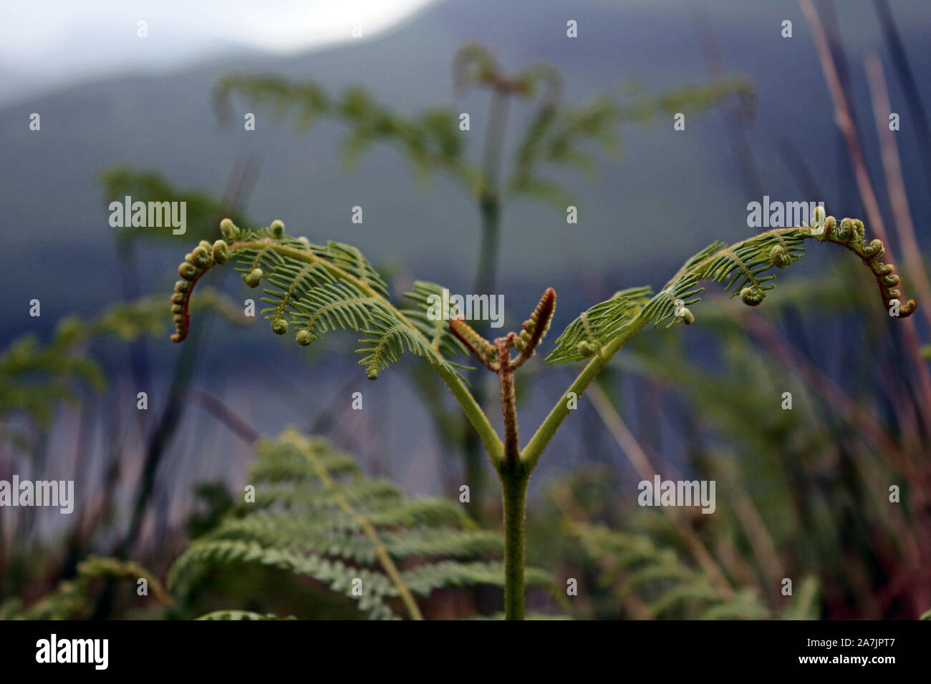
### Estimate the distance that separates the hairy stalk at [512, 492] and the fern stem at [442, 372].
0.057 m

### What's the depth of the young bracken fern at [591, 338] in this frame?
0.405 m

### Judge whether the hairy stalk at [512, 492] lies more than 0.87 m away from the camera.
No

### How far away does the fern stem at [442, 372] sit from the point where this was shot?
0.397 m

